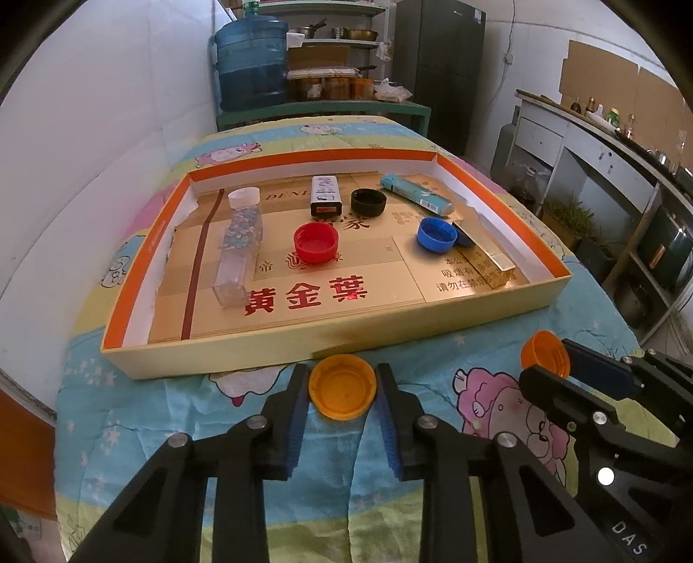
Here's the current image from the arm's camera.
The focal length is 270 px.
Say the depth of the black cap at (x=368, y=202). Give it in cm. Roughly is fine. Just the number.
22

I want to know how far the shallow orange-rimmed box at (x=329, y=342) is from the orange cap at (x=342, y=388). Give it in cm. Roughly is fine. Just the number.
2

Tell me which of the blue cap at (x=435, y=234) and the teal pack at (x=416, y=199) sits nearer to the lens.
blue cap

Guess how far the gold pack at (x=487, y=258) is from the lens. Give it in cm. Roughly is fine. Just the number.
17

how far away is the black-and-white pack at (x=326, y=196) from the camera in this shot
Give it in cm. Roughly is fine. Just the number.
21

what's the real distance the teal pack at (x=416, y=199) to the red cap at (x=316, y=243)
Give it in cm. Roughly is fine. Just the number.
11

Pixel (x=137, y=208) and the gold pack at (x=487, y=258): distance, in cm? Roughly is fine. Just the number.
40

